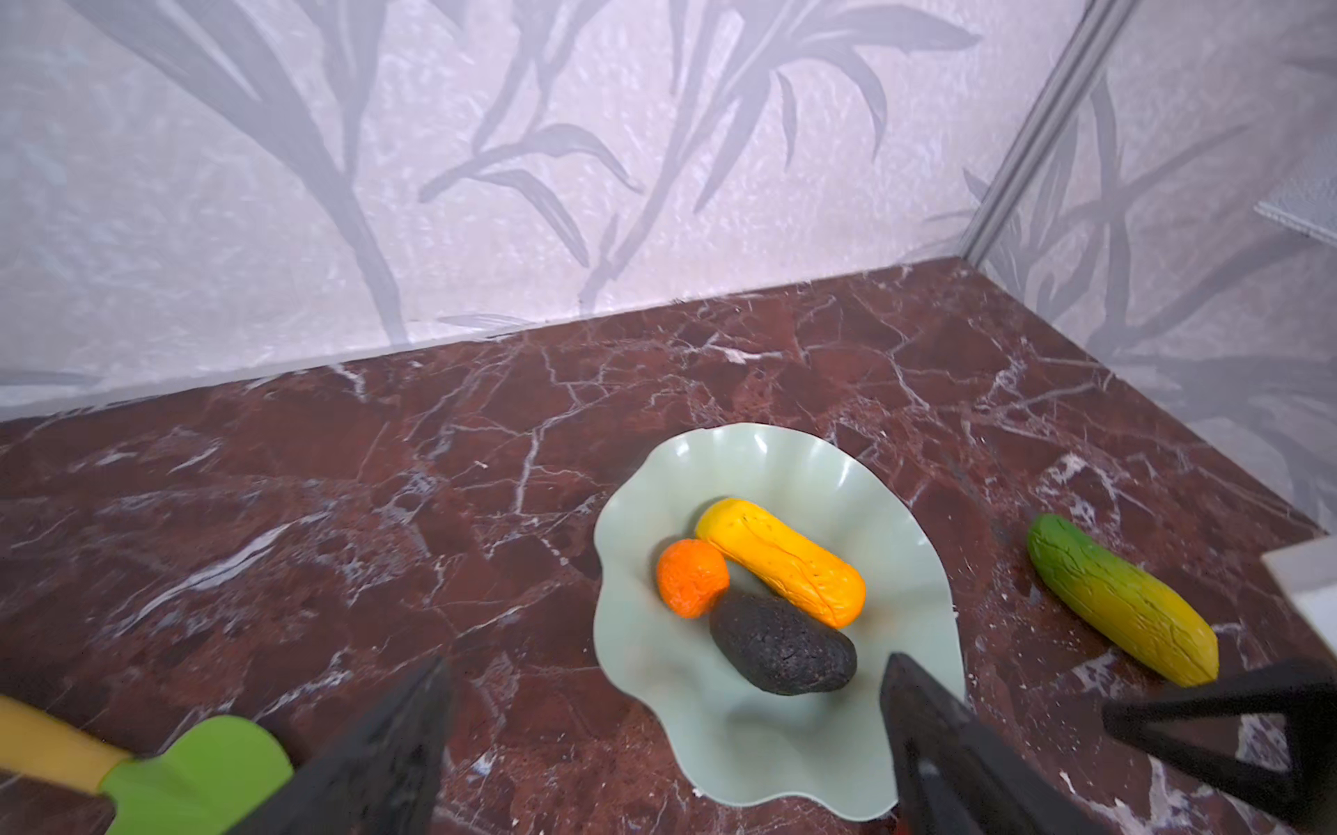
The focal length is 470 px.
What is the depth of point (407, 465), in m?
0.391
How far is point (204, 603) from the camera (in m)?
0.309
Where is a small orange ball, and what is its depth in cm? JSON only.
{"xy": [693, 572], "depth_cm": 30.6}
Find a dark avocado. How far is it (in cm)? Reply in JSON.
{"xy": [782, 648], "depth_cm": 27.5}
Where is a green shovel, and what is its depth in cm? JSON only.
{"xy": [183, 792], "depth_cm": 24.6}
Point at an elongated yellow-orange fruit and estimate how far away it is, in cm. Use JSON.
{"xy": [796, 566], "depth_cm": 31.7}
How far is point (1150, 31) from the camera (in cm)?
51.8
